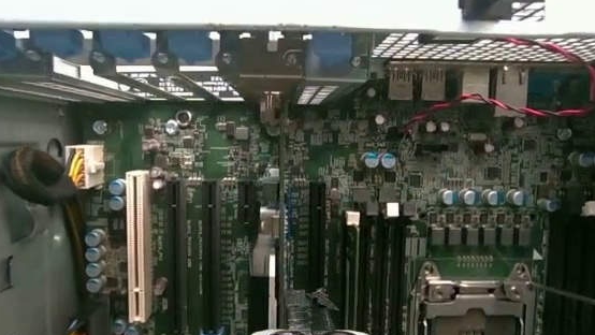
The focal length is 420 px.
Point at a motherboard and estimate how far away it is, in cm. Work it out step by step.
Pixel: (363, 210)
Edges: (87, 215), (547, 226)
Apparent span = √((547 - 87)² + (226 - 215)²) = 460 px
Actual span ≈ 27.3 cm
Depth = focal length × actual span / apparent span = 420 × 27.3 / 460 = 24.9 cm
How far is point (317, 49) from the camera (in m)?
0.12
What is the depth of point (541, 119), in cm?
24.6
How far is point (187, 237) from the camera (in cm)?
24.8
